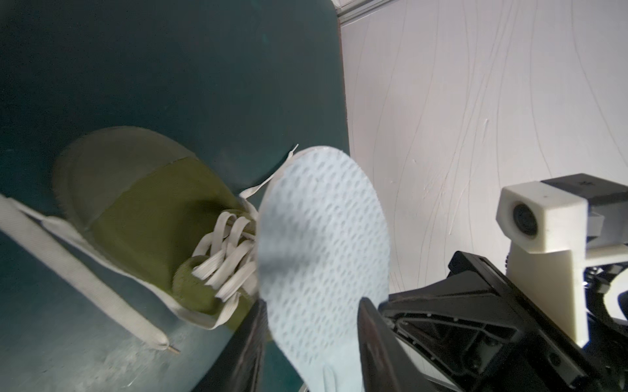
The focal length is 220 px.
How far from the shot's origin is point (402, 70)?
53.8cm

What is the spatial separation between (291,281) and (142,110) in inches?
7.53

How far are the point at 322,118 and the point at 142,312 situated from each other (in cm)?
40.6

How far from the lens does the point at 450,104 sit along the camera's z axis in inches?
19.92

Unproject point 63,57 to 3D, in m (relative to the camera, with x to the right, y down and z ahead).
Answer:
(-0.170, -0.086, 0.151)

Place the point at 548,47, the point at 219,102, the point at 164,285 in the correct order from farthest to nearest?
1. the point at 548,47
2. the point at 219,102
3. the point at 164,285

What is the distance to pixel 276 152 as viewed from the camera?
0.337 meters

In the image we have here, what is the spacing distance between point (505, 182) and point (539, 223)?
1.607 ft

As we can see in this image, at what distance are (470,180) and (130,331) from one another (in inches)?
24.93

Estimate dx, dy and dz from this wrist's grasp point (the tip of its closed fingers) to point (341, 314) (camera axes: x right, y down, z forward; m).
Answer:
(0.018, 0.017, 0.033)

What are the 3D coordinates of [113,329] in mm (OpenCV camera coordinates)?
(-155, 101, 171)

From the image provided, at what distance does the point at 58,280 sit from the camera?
0.147m

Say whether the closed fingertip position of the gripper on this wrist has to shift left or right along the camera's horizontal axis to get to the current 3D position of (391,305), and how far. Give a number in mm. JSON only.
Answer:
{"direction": "right", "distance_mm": 53}

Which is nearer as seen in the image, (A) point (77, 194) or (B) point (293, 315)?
(B) point (293, 315)

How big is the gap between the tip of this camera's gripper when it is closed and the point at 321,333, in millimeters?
36

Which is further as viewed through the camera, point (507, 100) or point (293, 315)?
point (507, 100)

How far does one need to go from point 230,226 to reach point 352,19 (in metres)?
0.605

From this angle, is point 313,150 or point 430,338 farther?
point 430,338

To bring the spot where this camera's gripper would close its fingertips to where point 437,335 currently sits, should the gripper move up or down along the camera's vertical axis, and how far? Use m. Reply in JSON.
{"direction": "down", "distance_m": 0.040}

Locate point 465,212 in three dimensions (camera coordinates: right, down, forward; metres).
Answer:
(0.374, 0.049, 0.532)

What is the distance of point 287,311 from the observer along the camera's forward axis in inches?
4.29

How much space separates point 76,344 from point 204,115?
0.203 meters

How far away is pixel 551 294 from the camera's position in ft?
0.405

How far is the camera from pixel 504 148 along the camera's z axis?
0.474 metres

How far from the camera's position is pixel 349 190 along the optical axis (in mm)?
123

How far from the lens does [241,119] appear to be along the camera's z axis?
11.09 inches

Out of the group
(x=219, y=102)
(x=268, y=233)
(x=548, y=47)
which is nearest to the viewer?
(x=268, y=233)
